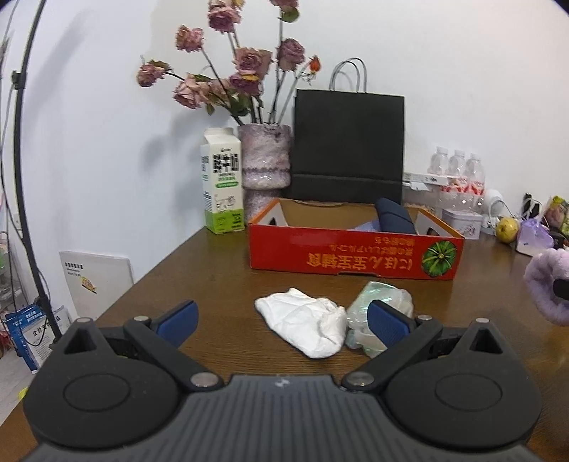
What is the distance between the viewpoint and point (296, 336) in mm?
236

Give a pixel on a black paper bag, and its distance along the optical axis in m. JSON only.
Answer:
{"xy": [349, 142], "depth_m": 0.549}

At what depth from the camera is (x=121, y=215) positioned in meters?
0.771

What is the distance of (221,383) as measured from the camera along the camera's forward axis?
0.190 ft

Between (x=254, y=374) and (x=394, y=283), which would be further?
(x=394, y=283)

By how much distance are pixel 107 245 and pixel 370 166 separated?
88.8 cm

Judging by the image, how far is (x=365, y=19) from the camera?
0.533 m

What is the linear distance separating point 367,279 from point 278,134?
1.190 ft

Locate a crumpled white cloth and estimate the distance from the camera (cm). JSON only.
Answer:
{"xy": [304, 325], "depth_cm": 24.8}

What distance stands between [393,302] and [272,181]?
42.6cm

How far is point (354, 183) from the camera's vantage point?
0.571 m

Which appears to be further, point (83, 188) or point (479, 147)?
point (83, 188)

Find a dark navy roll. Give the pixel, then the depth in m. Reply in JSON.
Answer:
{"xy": [393, 215], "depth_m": 0.400}

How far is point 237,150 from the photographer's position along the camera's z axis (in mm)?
548

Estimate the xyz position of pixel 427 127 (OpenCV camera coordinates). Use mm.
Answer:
(401, -306, 616)

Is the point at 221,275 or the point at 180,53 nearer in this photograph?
the point at 221,275

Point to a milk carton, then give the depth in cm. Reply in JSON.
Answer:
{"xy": [222, 187], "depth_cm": 55.3}

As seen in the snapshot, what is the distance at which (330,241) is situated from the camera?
36.4cm

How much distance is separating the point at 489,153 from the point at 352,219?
0.533 metres

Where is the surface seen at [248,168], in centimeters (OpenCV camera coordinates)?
(-7.7, -15.1, 57.0)

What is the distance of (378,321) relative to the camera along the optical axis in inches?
4.67

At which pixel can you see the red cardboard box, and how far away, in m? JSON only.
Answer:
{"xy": [352, 254], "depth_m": 0.366}
